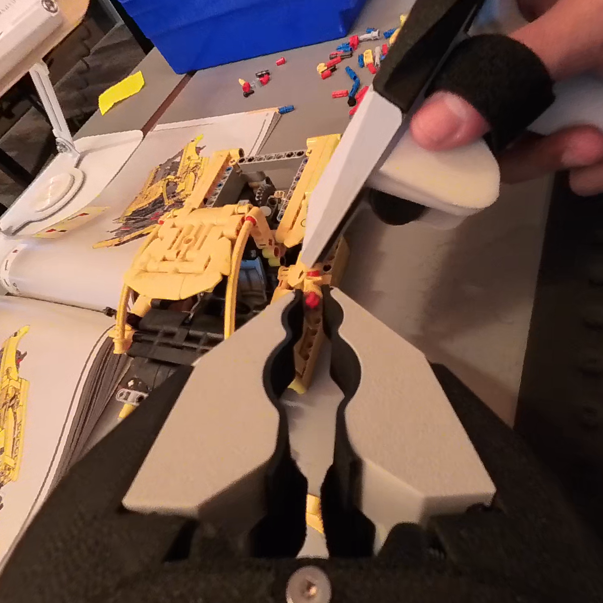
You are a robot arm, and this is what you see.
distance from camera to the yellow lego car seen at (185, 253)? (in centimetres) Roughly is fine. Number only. 21
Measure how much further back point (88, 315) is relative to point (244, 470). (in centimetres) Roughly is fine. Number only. 22
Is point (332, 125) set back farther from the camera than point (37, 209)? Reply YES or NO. NO
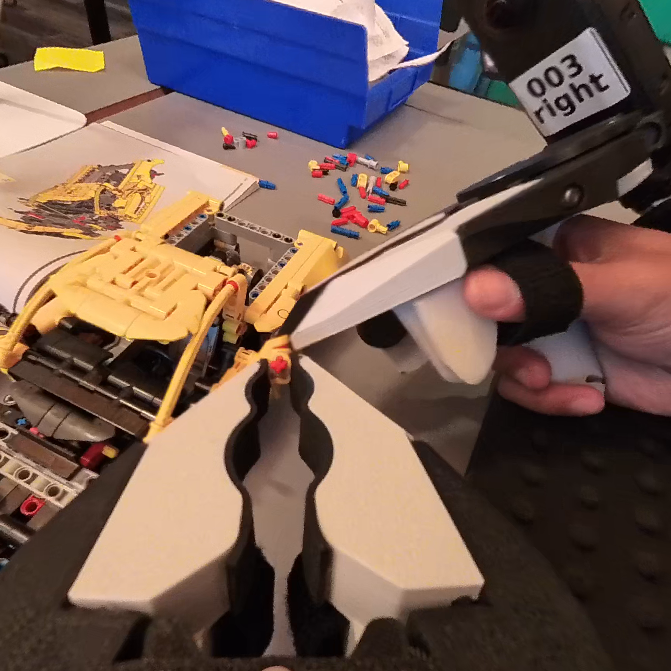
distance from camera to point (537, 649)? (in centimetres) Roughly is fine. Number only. 6
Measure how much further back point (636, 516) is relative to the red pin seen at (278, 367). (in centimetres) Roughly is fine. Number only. 5
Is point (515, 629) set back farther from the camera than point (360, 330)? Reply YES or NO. NO
